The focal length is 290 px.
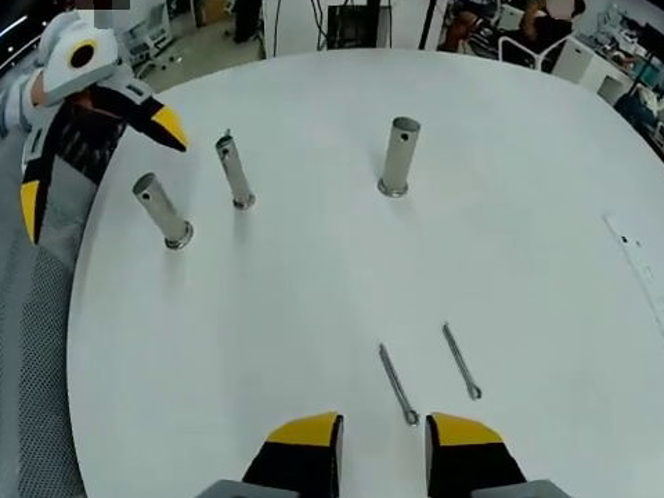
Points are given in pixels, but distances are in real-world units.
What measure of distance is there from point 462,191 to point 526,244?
0.07 metres

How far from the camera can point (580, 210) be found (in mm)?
234

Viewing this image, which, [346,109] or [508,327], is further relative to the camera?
[346,109]

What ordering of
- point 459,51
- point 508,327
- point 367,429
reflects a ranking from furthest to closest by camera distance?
point 459,51
point 508,327
point 367,429

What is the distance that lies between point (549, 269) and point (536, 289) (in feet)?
0.10

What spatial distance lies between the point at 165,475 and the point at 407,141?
10.74 inches

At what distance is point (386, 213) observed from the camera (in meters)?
0.22

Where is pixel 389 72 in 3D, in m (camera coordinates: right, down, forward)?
(0.076, -0.268, 0.379)

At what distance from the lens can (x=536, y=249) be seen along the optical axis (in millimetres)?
204

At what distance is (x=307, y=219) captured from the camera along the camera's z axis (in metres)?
0.22

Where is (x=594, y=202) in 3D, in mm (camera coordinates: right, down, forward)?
(305, -69, 243)

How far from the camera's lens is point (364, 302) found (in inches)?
7.21

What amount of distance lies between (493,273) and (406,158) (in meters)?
0.11

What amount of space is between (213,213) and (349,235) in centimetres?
11.4

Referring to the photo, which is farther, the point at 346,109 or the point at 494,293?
the point at 346,109

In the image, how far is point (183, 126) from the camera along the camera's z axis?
0.32 meters

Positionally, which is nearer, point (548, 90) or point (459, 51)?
point (548, 90)

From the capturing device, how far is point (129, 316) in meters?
0.18

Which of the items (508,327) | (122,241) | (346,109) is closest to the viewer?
(508,327)

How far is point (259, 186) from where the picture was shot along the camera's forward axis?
244 millimetres

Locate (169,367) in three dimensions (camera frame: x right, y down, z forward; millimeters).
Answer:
(-110, 73, 161)

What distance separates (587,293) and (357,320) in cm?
20.2

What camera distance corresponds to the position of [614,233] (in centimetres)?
21.9
